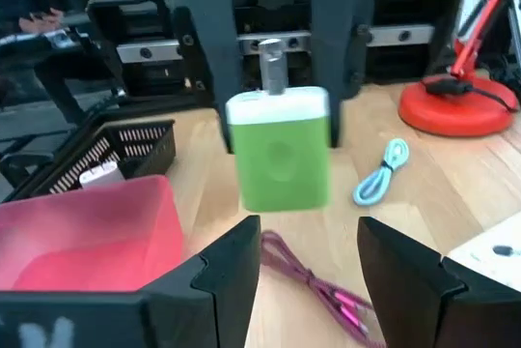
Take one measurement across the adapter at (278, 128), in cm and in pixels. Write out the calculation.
Actual size ≈ 5.8 cm
Opposite edges: (275, 39), (281, 210)
Size in pixels = sqrt((281 - 275)^2 + (210 - 39)^2) = 171 px
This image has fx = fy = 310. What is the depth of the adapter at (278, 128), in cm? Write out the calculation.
Depth = focal length * actual size / size in pixels = 310 * 5.8 / 171 = 10.5 cm
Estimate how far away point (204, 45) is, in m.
0.143
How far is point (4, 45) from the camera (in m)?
1.530
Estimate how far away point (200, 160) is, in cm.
44.8
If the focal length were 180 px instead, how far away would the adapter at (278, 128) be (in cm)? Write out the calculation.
Depth = focal length * actual size / size in pixels = 180 * 5.8 / 171 = 6.1 cm
